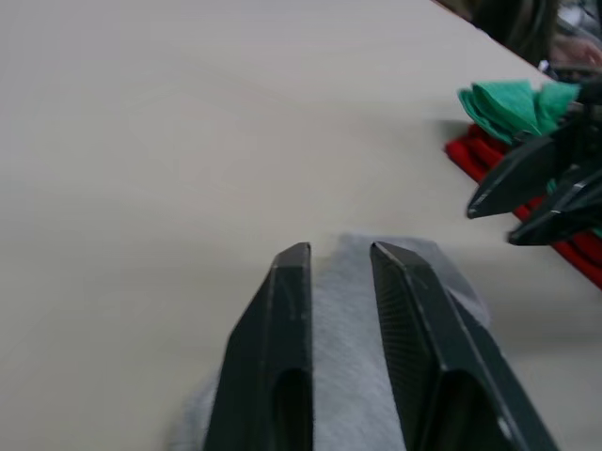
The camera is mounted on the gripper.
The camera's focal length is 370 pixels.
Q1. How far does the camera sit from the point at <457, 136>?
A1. About 34.7 centimeters.

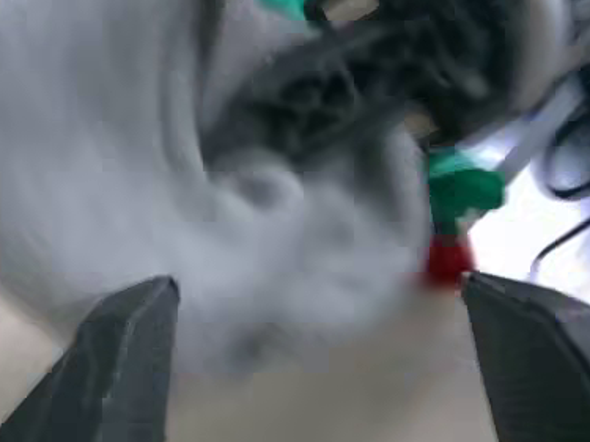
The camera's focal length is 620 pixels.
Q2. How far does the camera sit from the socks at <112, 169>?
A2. About 12.2 centimeters.

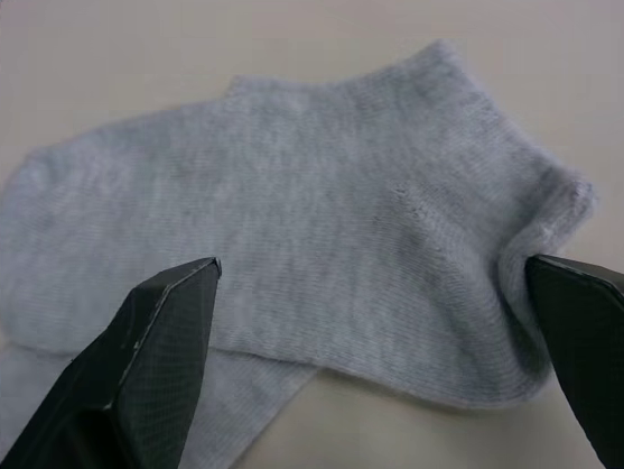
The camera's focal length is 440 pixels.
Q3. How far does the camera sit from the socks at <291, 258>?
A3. About 11.5 centimeters.

